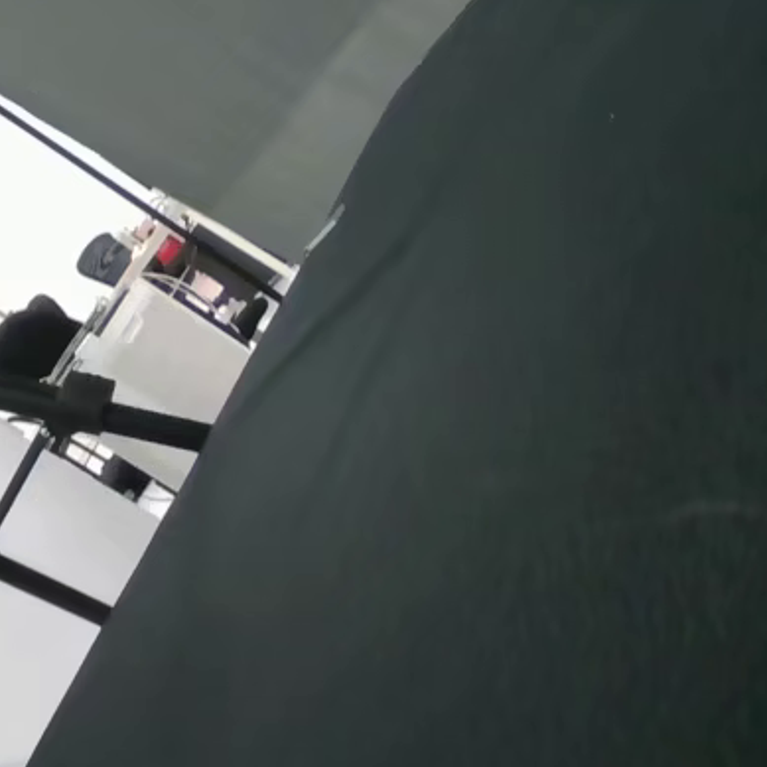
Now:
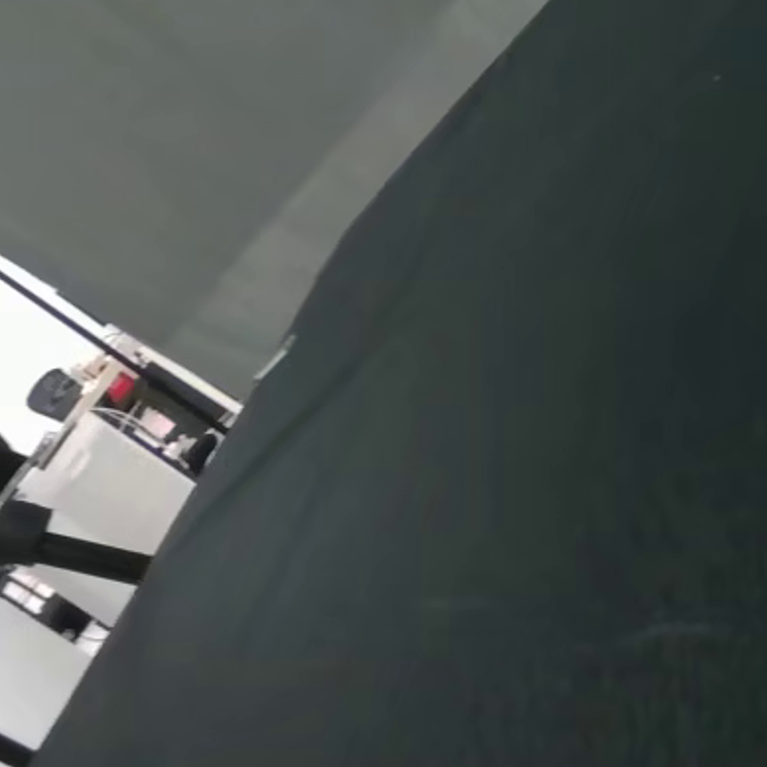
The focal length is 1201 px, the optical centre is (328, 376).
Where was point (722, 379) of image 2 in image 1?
[762, 267]
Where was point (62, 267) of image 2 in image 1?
[106, 132]
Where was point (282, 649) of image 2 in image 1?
[343, 517]
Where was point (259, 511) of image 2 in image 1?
[315, 383]
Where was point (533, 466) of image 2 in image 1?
[580, 347]
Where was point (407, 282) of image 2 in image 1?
[456, 154]
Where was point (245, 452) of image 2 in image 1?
[301, 322]
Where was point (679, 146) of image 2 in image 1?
[729, 21]
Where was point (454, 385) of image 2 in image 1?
[504, 263]
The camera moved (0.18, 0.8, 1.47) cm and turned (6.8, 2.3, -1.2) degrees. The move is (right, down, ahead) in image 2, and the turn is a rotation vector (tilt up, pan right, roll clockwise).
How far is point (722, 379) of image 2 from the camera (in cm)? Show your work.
In image 1: (762, 267)
Lens distortion: small
With the camera's turn undone = (762, 267) rotated by (-6.8, -2.3, 1.2) degrees = (708, 419)
Parallax in y = 419 − 379 = 40 px
Pixels from centre = 419 − 376 = 43 px
Depth = (focal length × move down − pixels from centre × move ahead) ÷ parallax = (1201 × 0.8 − 43 × 1.47) ÷ 40 = (960.8 − 63.21) ÷ 40 = 897.59 ÷ 40 = 22.4 cm
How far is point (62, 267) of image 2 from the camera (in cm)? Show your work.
In image 1: (106, 132)
Lens distortion: small
With the camera's turn undone = (106, 132) rotated by (-6.8, -2.3, 1.2) degrees = (64, 271)
Parallax in y = 271 − 267 = 4 px, too small to triangulate
Depth by eye ≈ 231.7 cm
